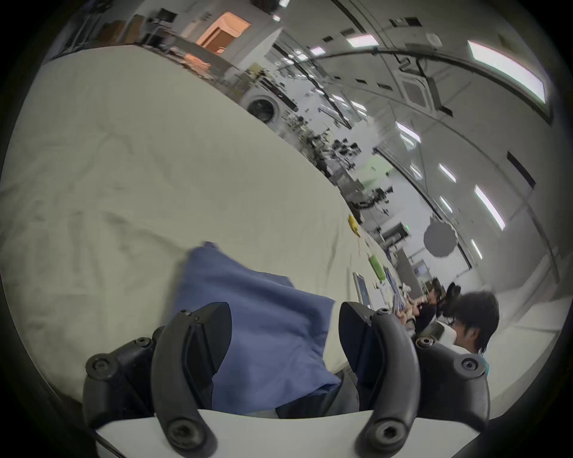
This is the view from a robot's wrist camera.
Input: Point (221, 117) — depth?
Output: 18.5in
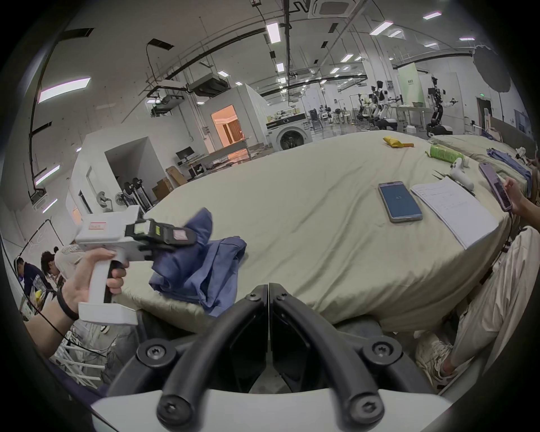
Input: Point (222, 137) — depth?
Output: 267.3in
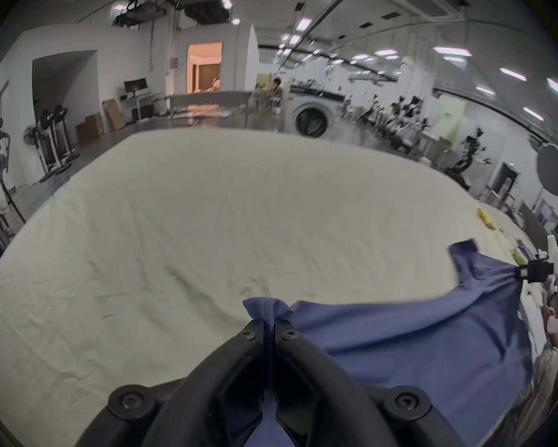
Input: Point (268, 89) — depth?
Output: 207.3in
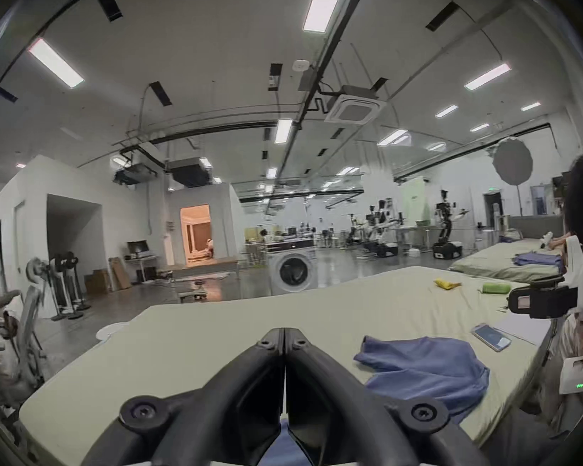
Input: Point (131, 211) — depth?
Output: 202.5in
